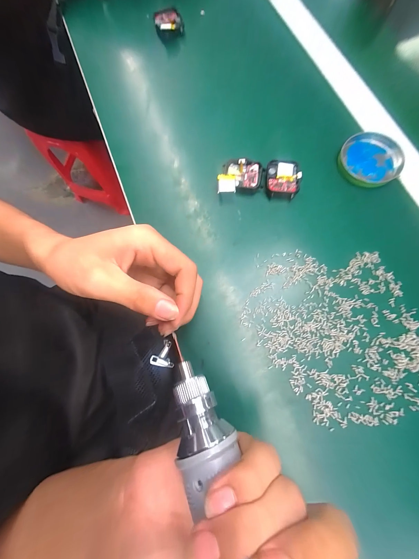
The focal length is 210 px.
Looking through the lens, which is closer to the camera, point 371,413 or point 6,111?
point 371,413

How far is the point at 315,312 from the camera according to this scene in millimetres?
209

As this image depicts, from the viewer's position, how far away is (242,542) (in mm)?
80

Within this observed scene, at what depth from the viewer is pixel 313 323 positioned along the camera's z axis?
0.679 feet

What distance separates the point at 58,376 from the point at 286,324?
0.29 meters

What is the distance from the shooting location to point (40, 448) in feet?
0.73

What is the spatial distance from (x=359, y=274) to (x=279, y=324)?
98mm

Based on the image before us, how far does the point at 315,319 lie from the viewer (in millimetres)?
208

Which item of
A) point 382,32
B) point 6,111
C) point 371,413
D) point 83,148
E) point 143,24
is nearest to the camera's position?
point 371,413

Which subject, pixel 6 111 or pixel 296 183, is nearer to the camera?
pixel 296 183

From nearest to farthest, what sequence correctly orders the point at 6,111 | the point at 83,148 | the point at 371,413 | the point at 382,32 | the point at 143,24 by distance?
the point at 371,413 → the point at 143,24 → the point at 6,111 → the point at 83,148 → the point at 382,32

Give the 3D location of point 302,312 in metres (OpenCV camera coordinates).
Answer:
(0.093, 0.033, 0.210)

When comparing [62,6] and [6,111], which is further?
[6,111]

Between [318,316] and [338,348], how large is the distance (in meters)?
0.03

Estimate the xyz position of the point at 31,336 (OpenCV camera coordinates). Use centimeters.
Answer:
(-21.7, 6.9, 25.7)

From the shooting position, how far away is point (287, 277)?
0.718ft

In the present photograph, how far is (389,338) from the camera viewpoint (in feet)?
0.66

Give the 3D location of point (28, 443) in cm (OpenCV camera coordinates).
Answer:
(-18.6, 16.8, 21.5)

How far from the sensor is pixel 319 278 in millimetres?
216

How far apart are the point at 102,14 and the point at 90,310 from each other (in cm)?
46.7

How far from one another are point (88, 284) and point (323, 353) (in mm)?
210

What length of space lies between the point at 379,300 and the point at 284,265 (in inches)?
3.87

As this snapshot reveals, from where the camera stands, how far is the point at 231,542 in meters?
0.08
